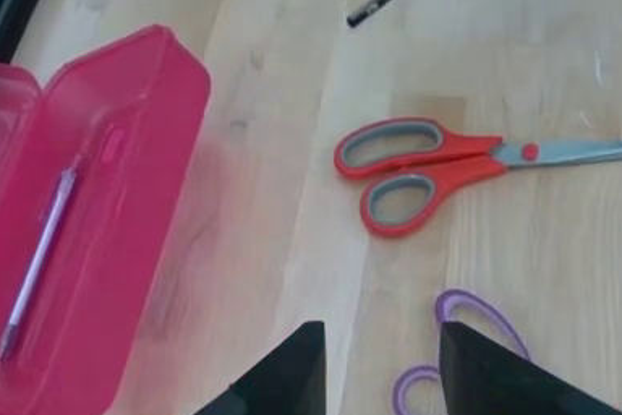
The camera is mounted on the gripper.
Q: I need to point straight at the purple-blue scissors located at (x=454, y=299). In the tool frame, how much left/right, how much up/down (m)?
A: right 0.053 meters and down 0.064 meters
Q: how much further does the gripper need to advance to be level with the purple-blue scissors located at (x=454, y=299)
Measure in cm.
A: 16.4 centimeters
